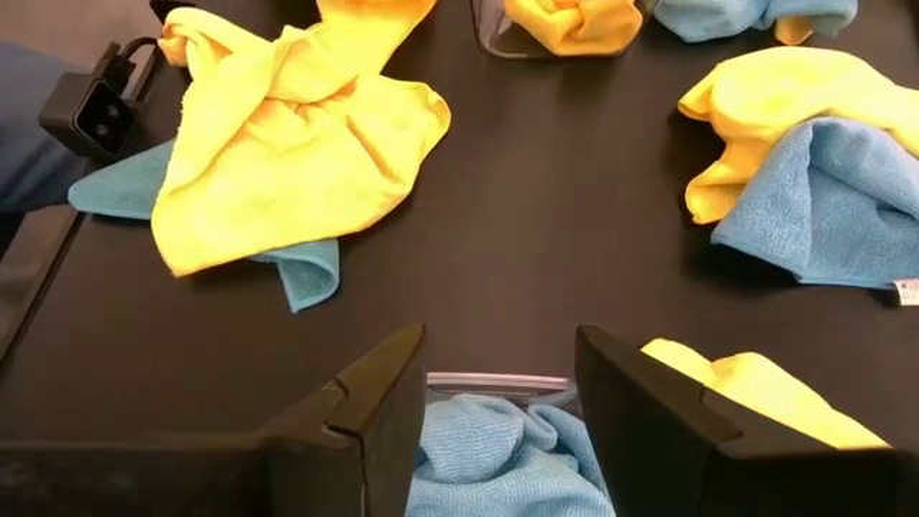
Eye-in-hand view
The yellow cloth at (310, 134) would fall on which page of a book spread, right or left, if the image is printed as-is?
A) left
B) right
A
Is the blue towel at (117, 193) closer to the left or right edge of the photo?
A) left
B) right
A
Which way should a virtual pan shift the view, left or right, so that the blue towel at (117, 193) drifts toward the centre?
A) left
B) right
A
